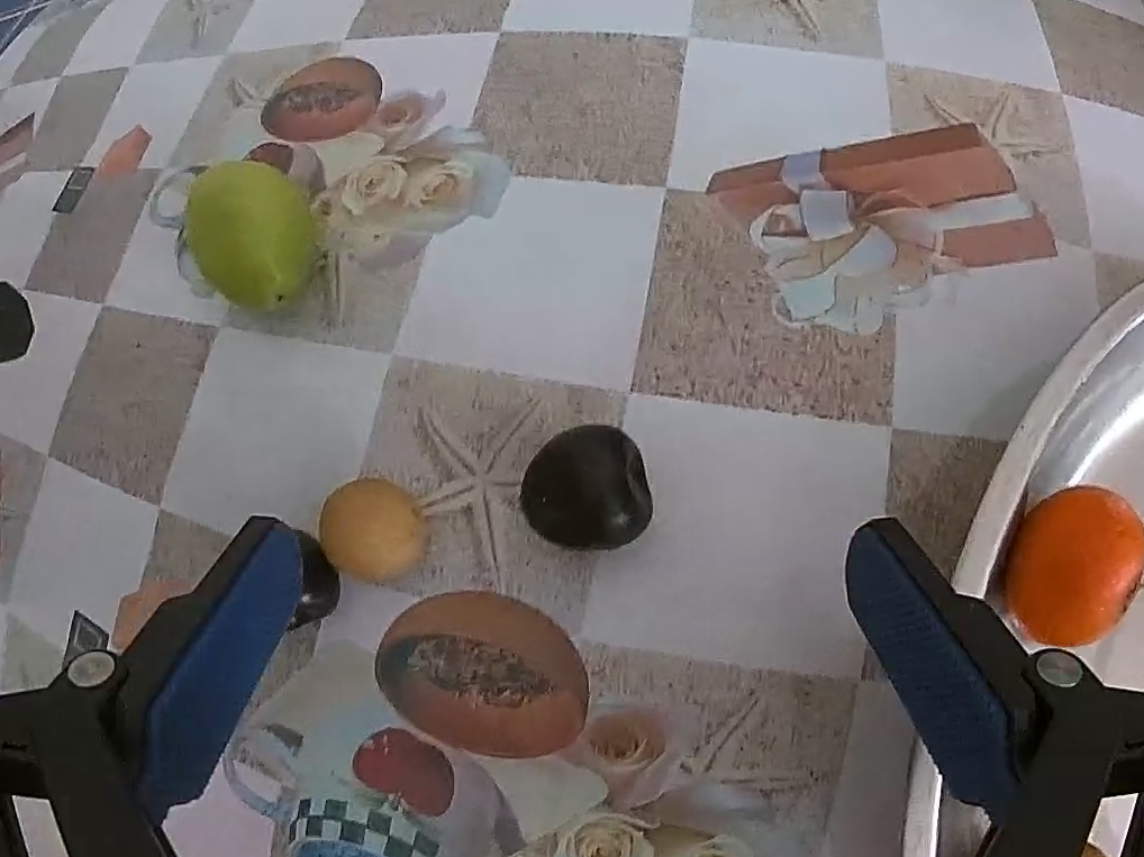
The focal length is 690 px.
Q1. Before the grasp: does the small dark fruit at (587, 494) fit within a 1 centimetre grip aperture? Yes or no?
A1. No.

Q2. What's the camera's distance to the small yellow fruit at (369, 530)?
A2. ~14.7 centimetres.

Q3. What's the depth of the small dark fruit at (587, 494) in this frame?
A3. ~14.2 centimetres.

